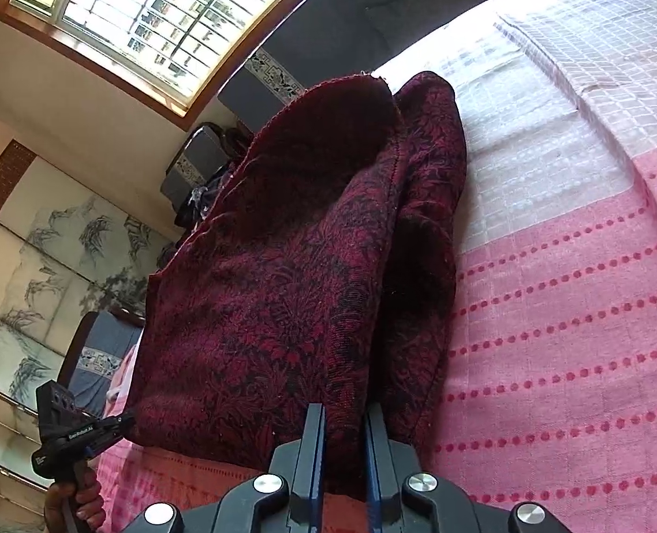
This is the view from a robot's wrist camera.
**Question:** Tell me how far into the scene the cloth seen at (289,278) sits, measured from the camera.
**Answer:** 0.183 meters

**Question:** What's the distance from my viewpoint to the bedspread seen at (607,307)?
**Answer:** 0.094 meters

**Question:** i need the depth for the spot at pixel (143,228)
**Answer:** 2.055 meters

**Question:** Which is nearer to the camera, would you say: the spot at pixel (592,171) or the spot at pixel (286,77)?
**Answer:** the spot at pixel (592,171)

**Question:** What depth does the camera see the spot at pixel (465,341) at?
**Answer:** 0.133 meters

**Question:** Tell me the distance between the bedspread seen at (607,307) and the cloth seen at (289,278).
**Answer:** 0.146 meters

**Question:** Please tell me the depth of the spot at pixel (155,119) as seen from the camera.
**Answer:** 1.643 meters

